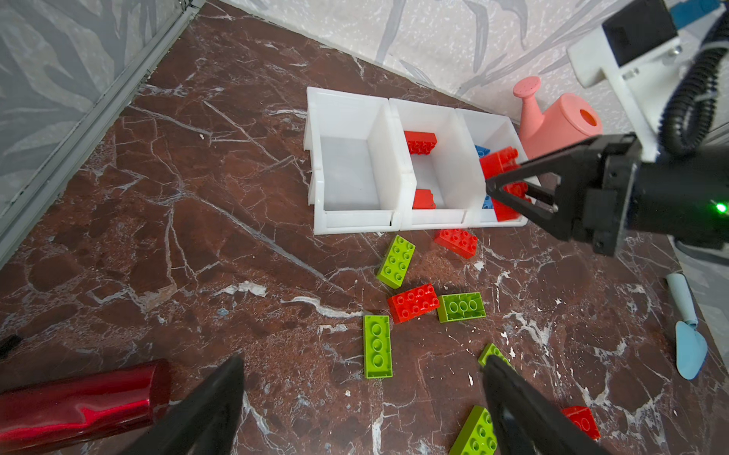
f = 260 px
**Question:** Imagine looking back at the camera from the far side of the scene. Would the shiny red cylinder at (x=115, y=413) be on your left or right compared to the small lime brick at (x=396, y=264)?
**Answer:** right

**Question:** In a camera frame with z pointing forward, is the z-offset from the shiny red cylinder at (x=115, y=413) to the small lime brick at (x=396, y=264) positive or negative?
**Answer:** positive

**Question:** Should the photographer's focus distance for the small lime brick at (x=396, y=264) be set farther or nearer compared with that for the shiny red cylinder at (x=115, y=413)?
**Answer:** farther

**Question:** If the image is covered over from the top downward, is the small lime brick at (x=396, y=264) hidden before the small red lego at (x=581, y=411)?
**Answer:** yes

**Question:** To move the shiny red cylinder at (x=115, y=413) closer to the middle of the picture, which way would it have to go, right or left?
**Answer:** right

